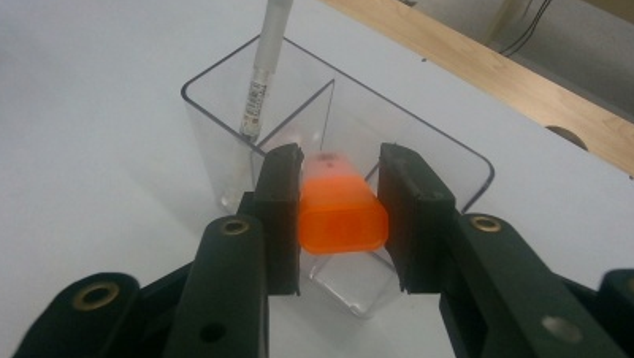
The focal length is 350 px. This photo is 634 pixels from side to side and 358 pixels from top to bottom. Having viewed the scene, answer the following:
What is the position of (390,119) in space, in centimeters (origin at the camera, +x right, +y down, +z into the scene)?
(3.6, -2.9, 16.6)

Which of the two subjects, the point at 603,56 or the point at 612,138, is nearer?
the point at 612,138

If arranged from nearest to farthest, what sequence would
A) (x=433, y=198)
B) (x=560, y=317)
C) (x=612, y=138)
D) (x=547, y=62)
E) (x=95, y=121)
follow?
(x=560, y=317), (x=433, y=198), (x=95, y=121), (x=612, y=138), (x=547, y=62)

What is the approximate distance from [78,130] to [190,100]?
6.29 inches

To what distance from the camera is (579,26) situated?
1760 mm

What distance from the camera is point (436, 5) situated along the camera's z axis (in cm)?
170.0

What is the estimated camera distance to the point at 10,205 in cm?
21.5

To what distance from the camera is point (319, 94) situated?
0.534 feet

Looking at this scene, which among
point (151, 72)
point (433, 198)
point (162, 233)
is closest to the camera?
point (433, 198)

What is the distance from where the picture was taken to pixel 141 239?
0.700 ft

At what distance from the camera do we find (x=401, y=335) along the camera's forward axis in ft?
0.665

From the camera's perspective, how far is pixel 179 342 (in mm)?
47

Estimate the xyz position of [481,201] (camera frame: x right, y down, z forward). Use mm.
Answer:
(123, 17, 259)

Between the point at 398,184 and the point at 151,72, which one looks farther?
the point at 151,72

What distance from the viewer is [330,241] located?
0.090 meters

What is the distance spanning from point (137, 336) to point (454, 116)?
0.299m

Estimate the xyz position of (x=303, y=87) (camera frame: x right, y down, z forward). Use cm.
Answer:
(-0.7, -4.8, 18.2)

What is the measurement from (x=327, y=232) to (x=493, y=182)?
0.226m

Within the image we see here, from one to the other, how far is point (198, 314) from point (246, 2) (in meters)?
0.368

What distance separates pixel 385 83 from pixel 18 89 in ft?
0.980

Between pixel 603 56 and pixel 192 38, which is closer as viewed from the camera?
pixel 192 38

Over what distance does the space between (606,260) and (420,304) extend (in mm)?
147

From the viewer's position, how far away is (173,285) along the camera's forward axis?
68mm
